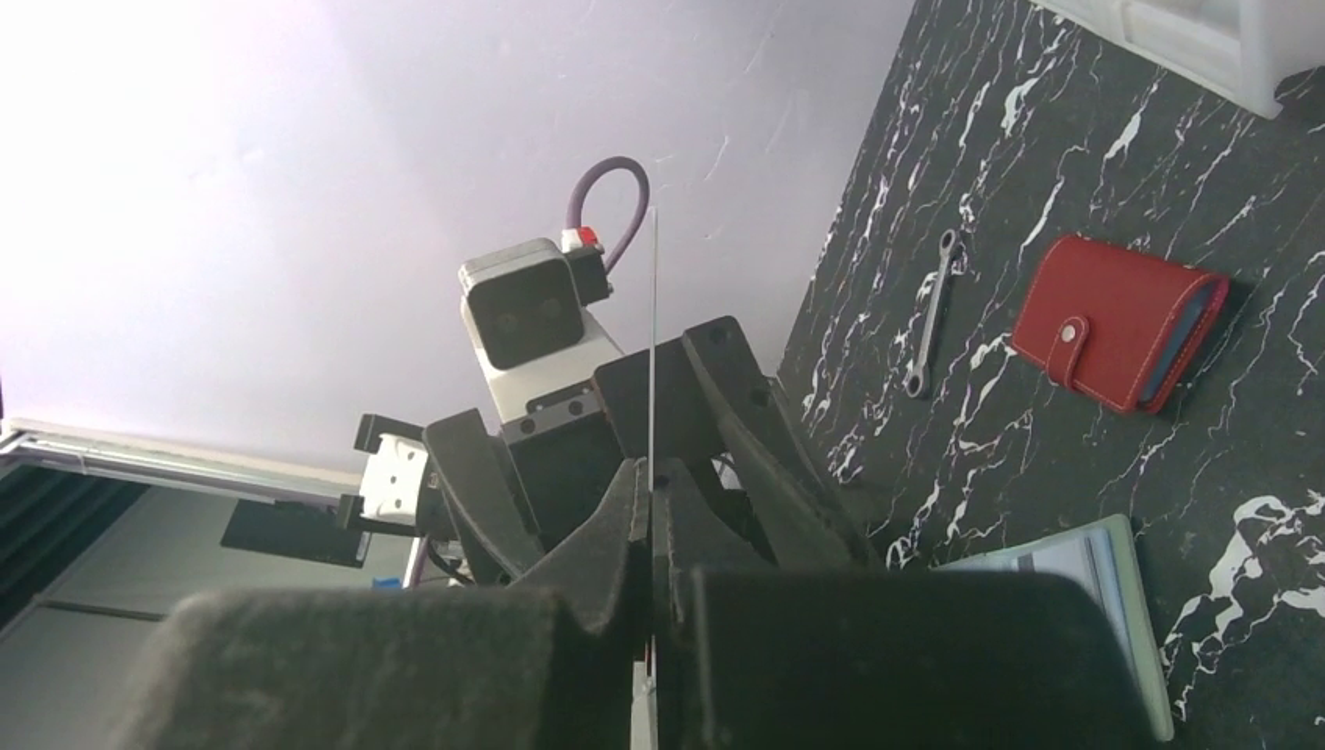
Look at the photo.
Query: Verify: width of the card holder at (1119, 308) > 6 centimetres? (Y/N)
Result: Y
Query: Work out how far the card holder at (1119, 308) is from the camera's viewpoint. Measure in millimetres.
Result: Relative to the camera, the card holder at (1119, 308) sits at a depth of 351 millimetres.
